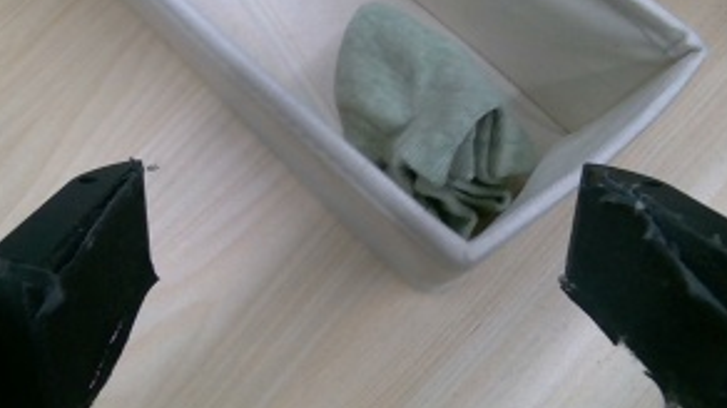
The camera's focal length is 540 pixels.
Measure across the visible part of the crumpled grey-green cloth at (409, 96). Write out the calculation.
Actual size ≈ 8.0 cm
Edge pixels: (344, 40), (506, 180)
Size in pixels = √((506 − 344)² + (180 − 40)²) = 214 px
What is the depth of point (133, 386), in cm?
24.5
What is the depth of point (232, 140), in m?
0.273
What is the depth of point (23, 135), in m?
0.285
